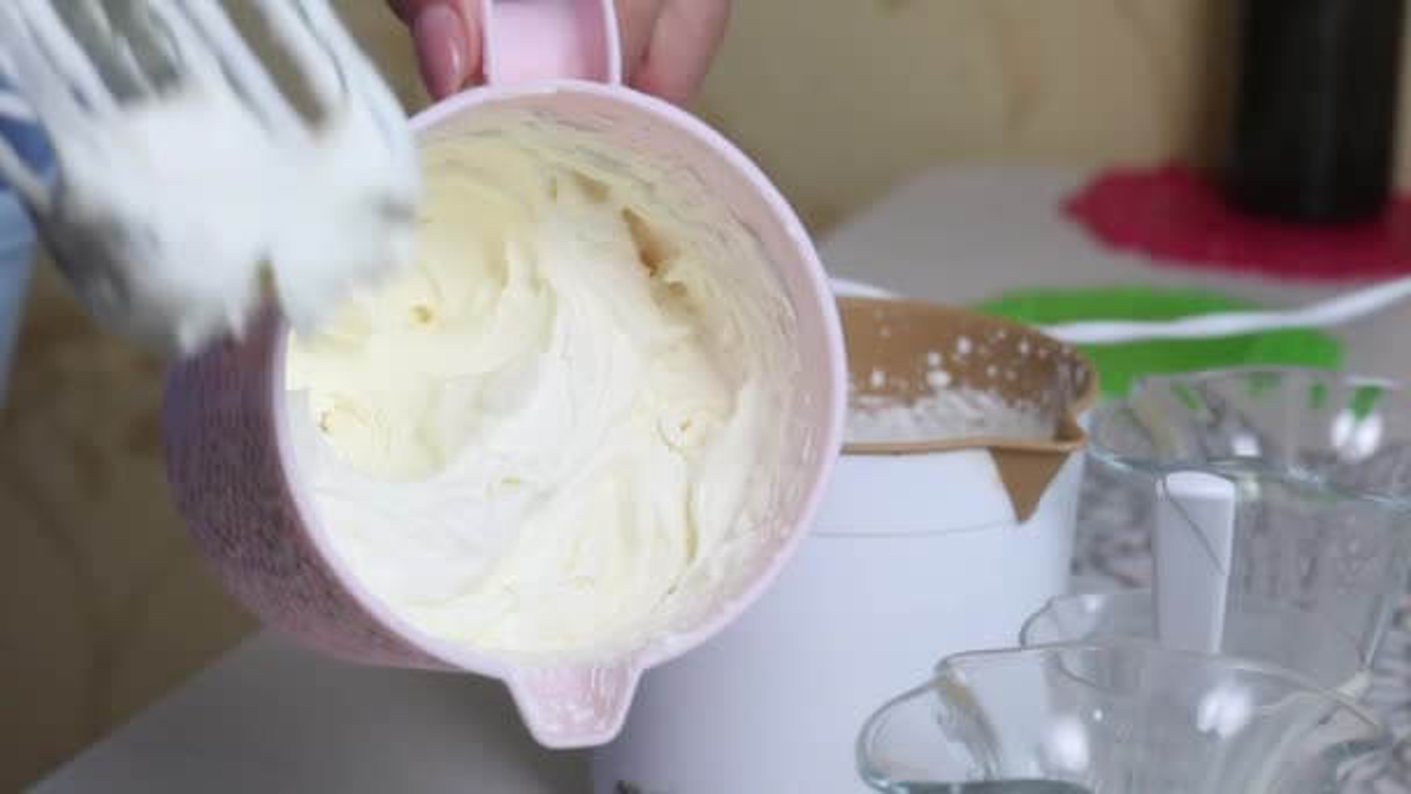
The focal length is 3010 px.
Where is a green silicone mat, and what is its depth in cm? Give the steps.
Pixel: (1161, 351)
Edge pixels: (980, 305), (1337, 356)
Apparent size = sqrt((1337 - 980)**2 + (356 - 305)**2) = 361 px
Actual size ~ 16.0 cm
Depth = focal length * actual size / apparent size = 3010 * 16.0 / 361 = 133.4 cm
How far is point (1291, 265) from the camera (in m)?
1.530
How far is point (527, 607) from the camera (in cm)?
88.7
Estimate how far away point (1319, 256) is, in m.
1.548
